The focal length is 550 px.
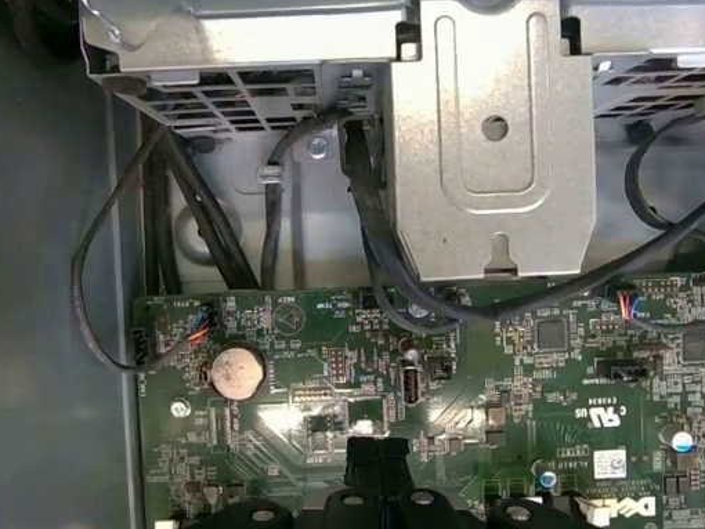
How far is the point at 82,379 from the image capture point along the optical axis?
0.573ft

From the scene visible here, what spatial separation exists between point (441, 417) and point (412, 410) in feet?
0.04

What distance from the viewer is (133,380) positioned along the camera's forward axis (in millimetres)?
214

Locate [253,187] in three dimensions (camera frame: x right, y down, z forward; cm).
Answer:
(-4.1, -3.2, 22.6)

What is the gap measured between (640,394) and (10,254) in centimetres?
22.5

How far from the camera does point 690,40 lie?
0.13 metres

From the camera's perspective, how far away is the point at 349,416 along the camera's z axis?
0.22 m

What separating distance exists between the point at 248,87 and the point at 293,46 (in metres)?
0.03

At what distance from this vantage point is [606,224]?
0.23 metres

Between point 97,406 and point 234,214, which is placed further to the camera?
point 234,214

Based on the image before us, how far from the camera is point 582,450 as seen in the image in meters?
0.22

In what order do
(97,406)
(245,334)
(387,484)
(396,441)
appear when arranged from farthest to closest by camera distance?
(245,334) → (97,406) → (396,441) → (387,484)

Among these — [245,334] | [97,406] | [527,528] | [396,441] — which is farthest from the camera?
[245,334]

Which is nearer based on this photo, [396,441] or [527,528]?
[527,528]

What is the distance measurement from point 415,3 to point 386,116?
0.090 feet

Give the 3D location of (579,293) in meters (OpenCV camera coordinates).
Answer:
(0.089, 0.011, 0.216)

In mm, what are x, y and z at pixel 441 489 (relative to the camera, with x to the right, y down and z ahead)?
(35, 89, 220)

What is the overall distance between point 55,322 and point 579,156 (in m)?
0.15

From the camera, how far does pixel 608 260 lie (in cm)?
23.1

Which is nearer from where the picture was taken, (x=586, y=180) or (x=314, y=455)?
(x=586, y=180)

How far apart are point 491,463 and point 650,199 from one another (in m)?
0.13

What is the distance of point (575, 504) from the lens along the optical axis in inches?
8.47

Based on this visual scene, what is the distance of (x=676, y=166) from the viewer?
229 millimetres
